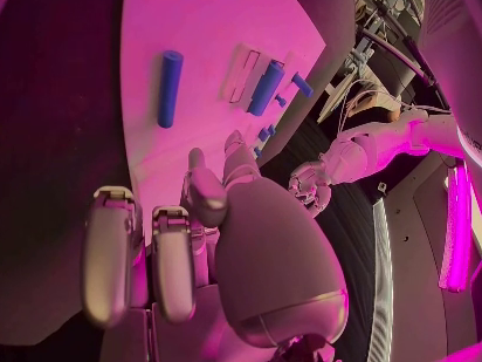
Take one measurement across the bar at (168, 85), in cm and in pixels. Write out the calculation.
Real size ≈ 5.0 cm
Opposite edges: (161, 127), (174, 51)
Apparent size = √((174 − 161)² + (127 − 51)²) = 77 px
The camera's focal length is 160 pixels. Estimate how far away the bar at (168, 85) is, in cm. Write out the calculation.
Distance = focal length × real size ÷ apparent size = 160 × 5.0 ÷ 77 = 10.4 cm
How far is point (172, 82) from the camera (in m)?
0.096
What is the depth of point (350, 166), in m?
0.327
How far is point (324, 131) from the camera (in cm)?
210.6
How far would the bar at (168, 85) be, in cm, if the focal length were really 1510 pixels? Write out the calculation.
Distance = focal length × real size ÷ apparent size = 1510 × 5.0 ÷ 77 = 98.1 cm
